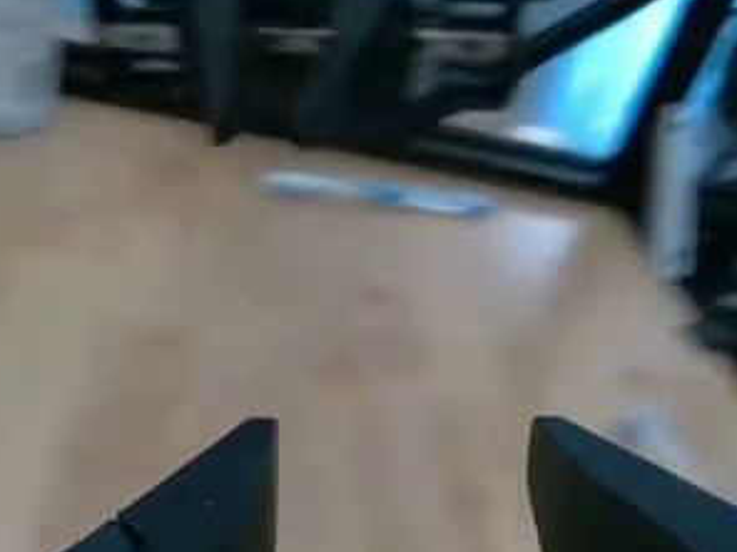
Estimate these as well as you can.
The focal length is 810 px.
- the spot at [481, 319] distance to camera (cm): 52.8
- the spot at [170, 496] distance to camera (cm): 7.9
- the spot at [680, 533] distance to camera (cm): 7.2
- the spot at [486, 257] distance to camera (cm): 60.3
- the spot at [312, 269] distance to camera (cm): 52.0
